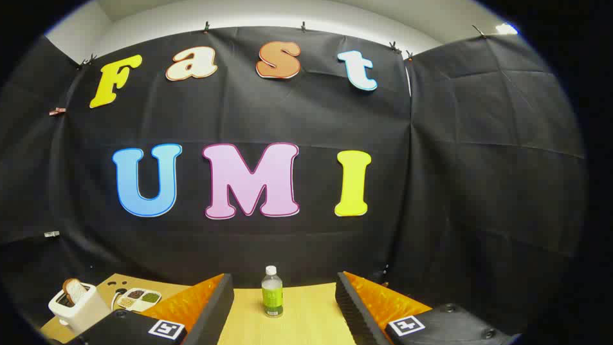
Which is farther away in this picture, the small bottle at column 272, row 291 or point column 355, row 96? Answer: point column 355, row 96
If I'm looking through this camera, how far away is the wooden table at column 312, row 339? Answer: 38.1 centimetres
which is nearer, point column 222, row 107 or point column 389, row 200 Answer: point column 222, row 107
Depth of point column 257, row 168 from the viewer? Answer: 77.3 centimetres
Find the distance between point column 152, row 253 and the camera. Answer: 63.8 centimetres
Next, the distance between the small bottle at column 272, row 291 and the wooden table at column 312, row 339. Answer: 19.8 centimetres
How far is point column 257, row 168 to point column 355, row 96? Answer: 59.1 centimetres
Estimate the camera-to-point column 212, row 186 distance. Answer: 72.4 centimetres
